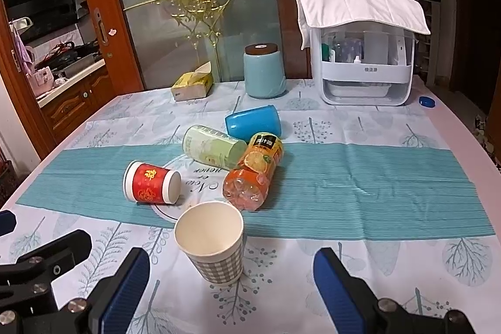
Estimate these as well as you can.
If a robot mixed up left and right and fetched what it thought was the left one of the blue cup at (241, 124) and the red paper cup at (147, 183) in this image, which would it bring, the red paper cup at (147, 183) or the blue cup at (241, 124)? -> the blue cup
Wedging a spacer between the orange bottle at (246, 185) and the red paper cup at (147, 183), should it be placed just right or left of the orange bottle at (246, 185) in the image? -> left
